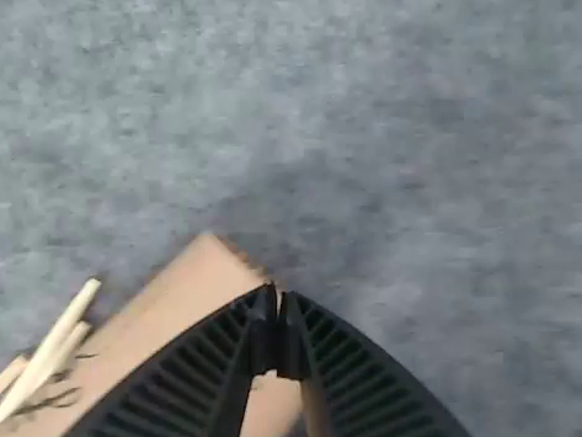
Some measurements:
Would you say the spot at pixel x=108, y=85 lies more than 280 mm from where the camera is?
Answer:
Nope.
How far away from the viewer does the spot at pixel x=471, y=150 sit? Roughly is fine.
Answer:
The camera is 183 mm from the spot at pixel x=471, y=150.
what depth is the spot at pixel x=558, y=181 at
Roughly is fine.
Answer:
That's 182 mm.
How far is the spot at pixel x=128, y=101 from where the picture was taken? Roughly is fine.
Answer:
That's 189 mm.
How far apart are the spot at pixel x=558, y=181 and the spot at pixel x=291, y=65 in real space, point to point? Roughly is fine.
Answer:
97 mm
